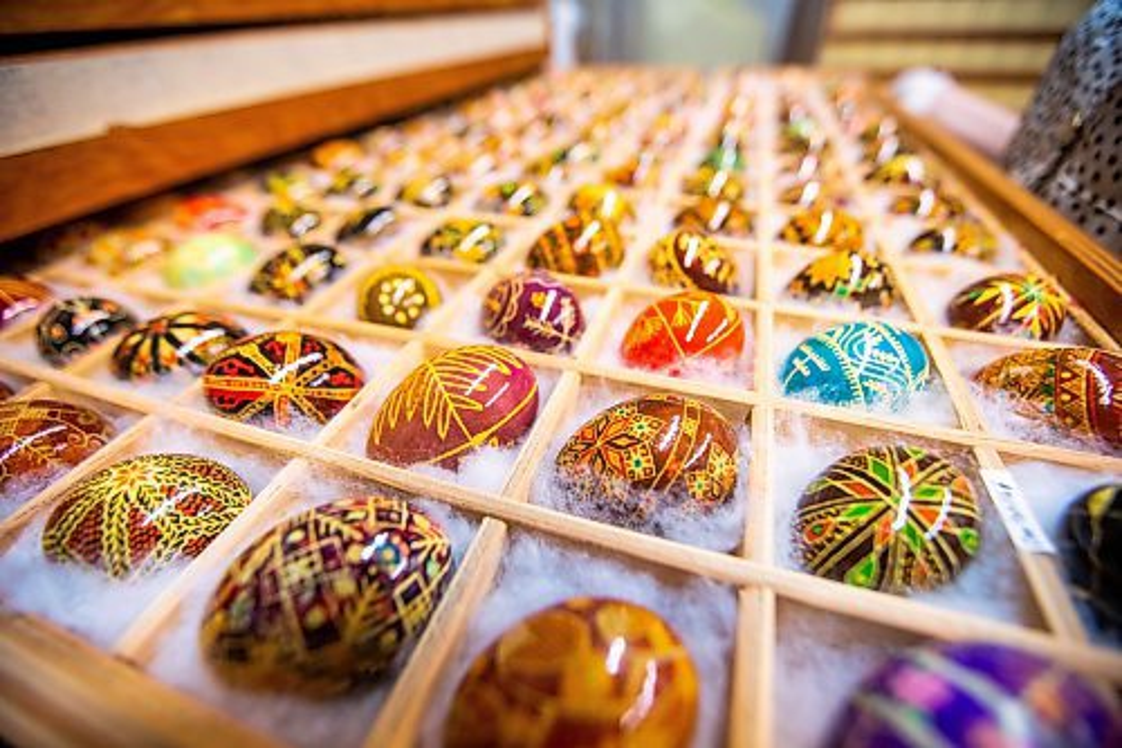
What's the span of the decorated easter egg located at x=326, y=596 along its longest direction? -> Measured along its longest side, the decorated easter egg located at x=326, y=596 is about 6.2 cm.
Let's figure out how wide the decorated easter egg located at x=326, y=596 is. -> The breadth of the decorated easter egg located at x=326, y=596 is about 4.1 cm.
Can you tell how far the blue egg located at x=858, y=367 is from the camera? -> Seen from the camera, the blue egg located at x=858, y=367 lies at a depth of 22.6 cm.
